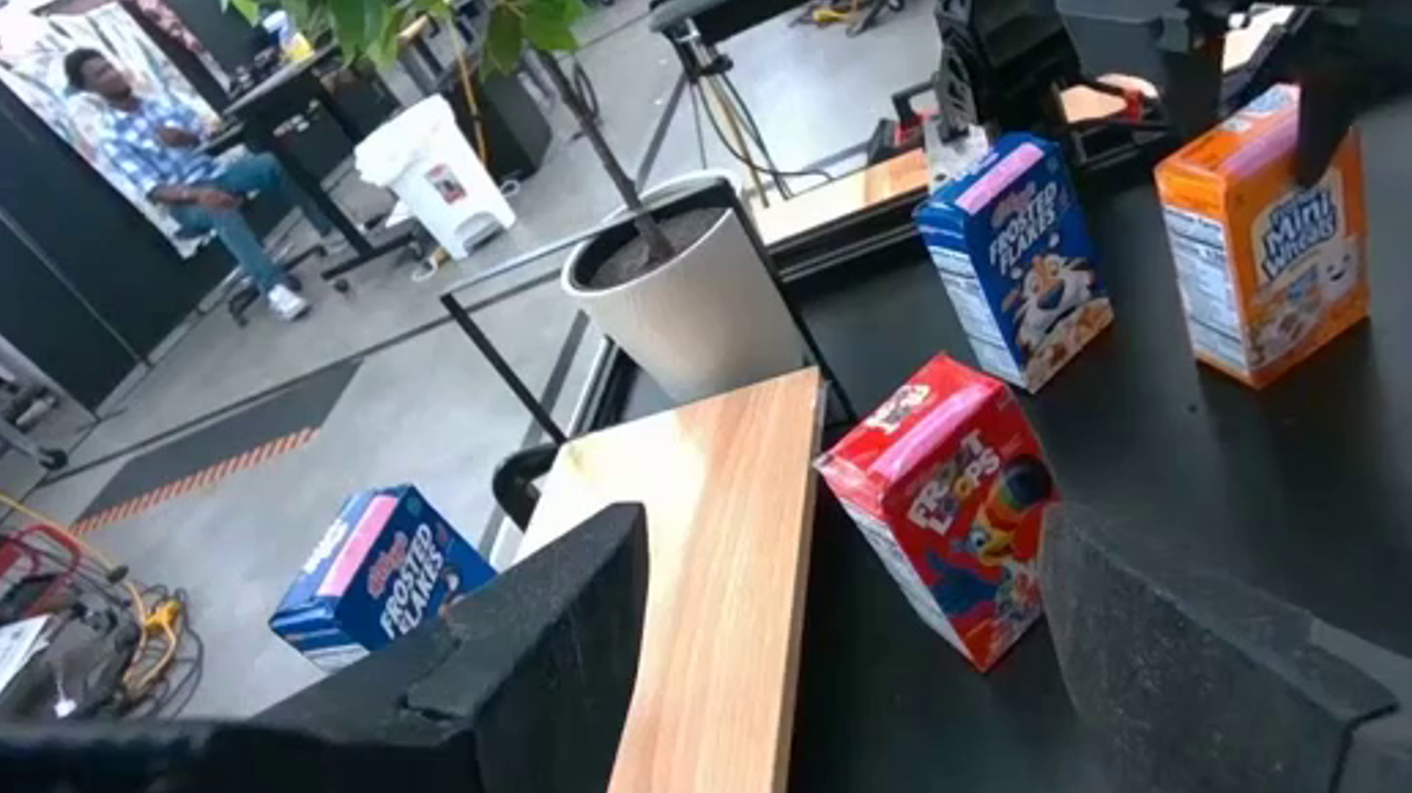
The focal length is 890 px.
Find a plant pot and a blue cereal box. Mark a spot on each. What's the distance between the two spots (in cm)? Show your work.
Plant pot: pixel (699, 321), depth ≈ 54.5 cm
Blue cereal box: pixel (997, 222), depth ≈ 45.0 cm
Gap in the image plane ≈ 16.4 cm
Depth gap = 54.5 - 45.0 = 9.5 cm
Total distance = √(gap in the image plane² + depth gap²) = √(16.4² + 9.5²) = 19.0 cm
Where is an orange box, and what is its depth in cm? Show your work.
Location: (1265, 236)
Opposite edges: (1175, 256), (1363, 216)
Span in pixels = √((1363 - 1175)² + (256 - 216)²) = 192 px
Physical span ≈ 8.3 cm
Distance from the camera = focal length × physical span / span in pixels = 890 × 8.3 / 192 = 38.5 cm
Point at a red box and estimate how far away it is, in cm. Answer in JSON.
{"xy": [937, 471], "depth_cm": 33.9}
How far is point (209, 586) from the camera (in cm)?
277.1
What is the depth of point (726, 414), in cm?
55.0
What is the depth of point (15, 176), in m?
4.49
